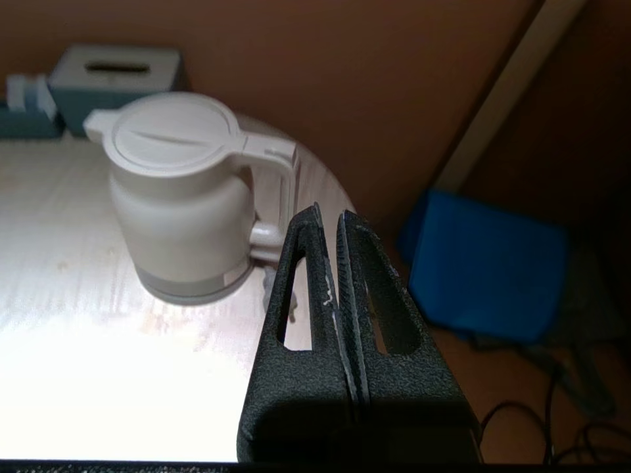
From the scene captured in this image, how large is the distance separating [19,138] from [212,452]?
524 mm

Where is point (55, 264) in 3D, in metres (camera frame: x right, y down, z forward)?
(-0.304, 0.032, 0.482)

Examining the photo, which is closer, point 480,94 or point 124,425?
point 124,425

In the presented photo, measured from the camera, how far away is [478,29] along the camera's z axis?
648 mm

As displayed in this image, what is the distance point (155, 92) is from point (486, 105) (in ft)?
1.775

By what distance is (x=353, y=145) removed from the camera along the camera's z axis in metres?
0.820

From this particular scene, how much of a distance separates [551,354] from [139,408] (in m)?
0.718

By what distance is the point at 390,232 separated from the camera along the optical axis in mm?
1057

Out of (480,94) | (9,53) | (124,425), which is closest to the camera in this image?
(124,425)

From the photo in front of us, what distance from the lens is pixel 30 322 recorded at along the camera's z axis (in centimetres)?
43.6

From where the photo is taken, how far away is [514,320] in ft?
2.582

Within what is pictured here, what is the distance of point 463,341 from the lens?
0.801m

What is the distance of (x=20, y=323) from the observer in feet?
1.424

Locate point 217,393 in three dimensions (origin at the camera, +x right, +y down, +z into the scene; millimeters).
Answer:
(-97, 154, 414)

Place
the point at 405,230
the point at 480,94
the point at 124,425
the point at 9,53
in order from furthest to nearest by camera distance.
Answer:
the point at 405,230 → the point at 480,94 → the point at 9,53 → the point at 124,425

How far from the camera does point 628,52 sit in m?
0.619

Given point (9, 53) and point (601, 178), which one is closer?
point (9, 53)

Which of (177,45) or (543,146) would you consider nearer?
(177,45)

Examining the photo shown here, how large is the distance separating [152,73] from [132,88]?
43 millimetres

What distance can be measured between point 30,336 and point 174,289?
0.512 ft

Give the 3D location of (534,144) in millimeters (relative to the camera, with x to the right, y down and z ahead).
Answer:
(389, -165, 767)

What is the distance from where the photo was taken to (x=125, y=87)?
55.0 cm

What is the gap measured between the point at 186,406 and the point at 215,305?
0.112 meters
